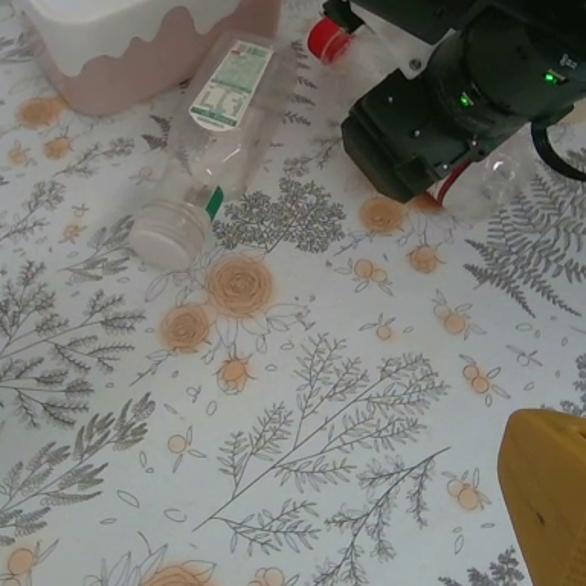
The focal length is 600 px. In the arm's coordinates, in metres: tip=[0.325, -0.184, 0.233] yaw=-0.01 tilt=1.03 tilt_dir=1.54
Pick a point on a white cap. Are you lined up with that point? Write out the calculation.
White cap: at (170, 231)
Spot straight below the gripper: (226, 558)
Gap right in the picture ≈ -0.031 m
Gap up in the picture ≈ 0.159 m
Picture right, in the arm's axes = (cos(yaw), sin(yaw)) = (cos(-0.01), sin(-0.01)) = (1.000, -0.010)
Picture up, in the arm's axes = (-sin(yaw), cos(yaw)) = (0.010, 1.000)
Move = gap right × picture right + gap up × picture up = -0.031 × (1.000, -0.010) + 0.159 × (0.010, 1.000) = (-0.029, 0.159) m
Goal = tip + move = (0.325, -0.184) + (-0.029, 0.159) = (0.296, -0.025) m
Length of the move = √((-0.029)² + 0.159²) = 0.162 m
Lined up (within 0.02 m)? 0.162 ≥ 0.02, so no
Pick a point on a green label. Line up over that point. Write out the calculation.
Green label: at (220, 106)
Spot straight below the gripper: (226, 558)
Gap right in the picture ≈ -0.001 m
Gap up in the picture ≈ 0.235 m
Picture right, in the arm's axes = (cos(yaw), sin(yaw)) = (cos(-0.01), sin(-0.01)) = (1.000, -0.010)
Picture up, in the arm's axes = (-sin(yaw), cos(yaw)) = (0.010, 1.000)
Move = gap right × picture right + gap up × picture up = -0.001 × (1.000, -0.010) + 0.235 × (0.010, 1.000) = (0.001, 0.235) m
Goal = tip + move = (0.325, -0.184) + (0.001, 0.235) = (0.326, 0.051) m
Length of the move = √(0.001² + 0.235²) = 0.235 m
Lined up before moving (within 0.02 m)? 0.235 ≥ 0.02, so no
